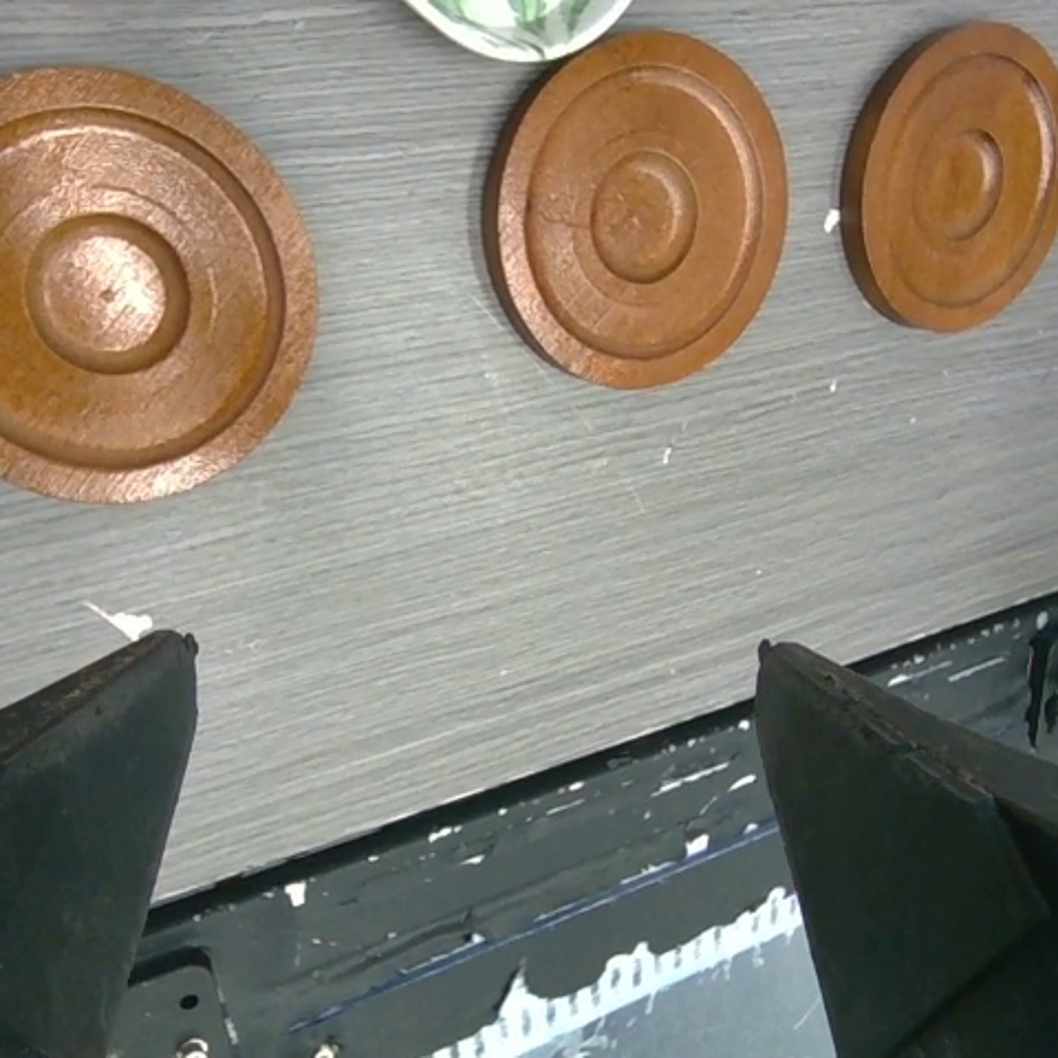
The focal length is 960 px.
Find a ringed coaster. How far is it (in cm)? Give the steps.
Location: (95, 303)
Opposite edges: (90, 69), (90, 499)
Size in the image = 499 - 69 = 430 px
Actual size ≈ 10.7 cm
Distance = focal length * actual size / size in the image = 960 * 10.7 / 430 = 23.9 cm
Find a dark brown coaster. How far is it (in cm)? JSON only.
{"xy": [635, 274], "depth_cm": 31.3}
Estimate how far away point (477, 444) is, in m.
0.313
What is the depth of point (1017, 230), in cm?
37.4
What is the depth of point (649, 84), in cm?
28.9
